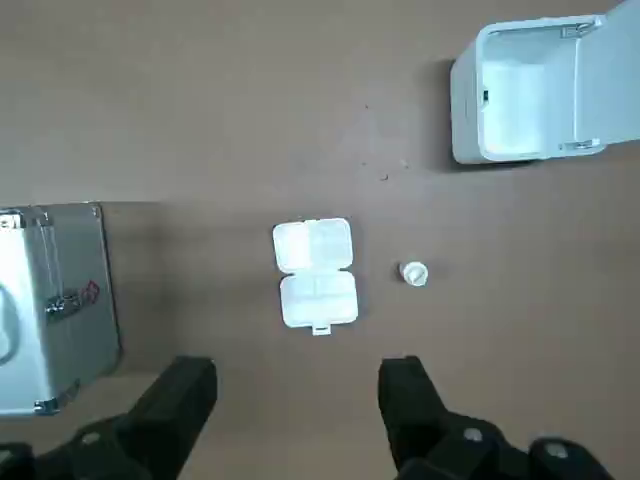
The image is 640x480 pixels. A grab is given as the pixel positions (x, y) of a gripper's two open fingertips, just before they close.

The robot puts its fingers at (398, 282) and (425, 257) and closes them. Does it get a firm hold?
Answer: Yes

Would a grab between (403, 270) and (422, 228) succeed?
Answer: No

